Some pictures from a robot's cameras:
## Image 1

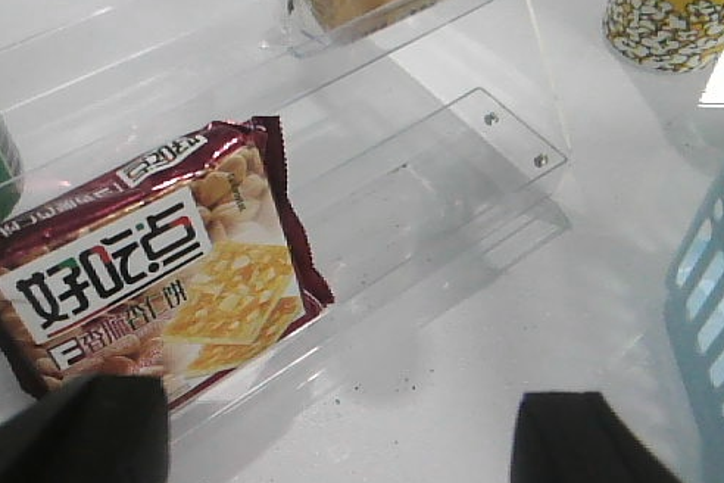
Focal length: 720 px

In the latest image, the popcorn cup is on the right.
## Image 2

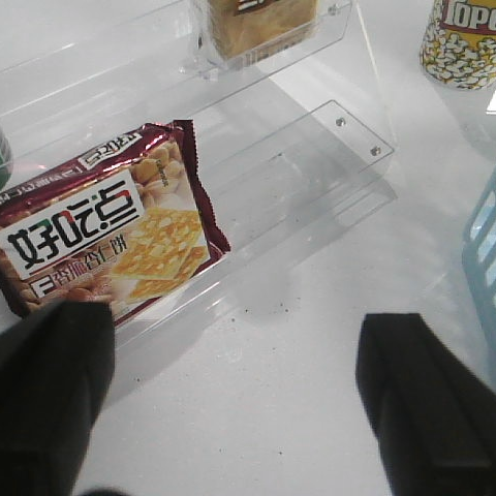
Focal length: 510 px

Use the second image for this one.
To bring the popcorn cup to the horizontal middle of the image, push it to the left.
